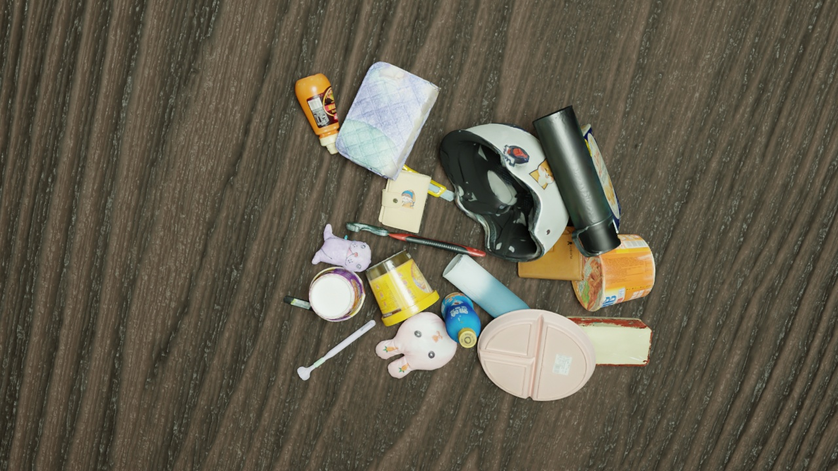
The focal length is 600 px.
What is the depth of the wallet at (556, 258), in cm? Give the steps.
Endpoints: (518, 263), (584, 263)
Real size ≈ 12.8 cm
Size in pixels = 584 − 518 = 66 px
Distance = focal length × real size / size in pixels = 600 × 12.8 / 66 = 116.4 cm
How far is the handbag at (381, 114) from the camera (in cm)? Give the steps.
Endpoints: (408, 71), (361, 166)
Real size ≈ 19.8 cm
Size in pixels = √((408 − 361)² + (166 − 71)²) = 106 px
Distance = focal length × real size / size in pixels = 600 × 19.8 / 106 = 112.1 cm
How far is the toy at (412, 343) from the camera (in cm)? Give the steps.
Endpoints: (387, 366), (446, 329)
Real size ≈ 13.9 cm
Size in pixels = √((446 − 387)² + (366 − 329)²) = 70 px
Distance = focal length × real size / size in pixels = 600 × 13.9 / 70 = 119.1 cm
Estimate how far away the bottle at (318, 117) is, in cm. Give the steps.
Endpoints: (308, 76), (336, 153)
Real size ≈ 15.5 cm
Size in pixels = √((336 − 308)² + (153 − 76)²) = 82 px
Distance = focal length × real size / size in pixels = 600 × 15.5 / 82 = 113.4 cm
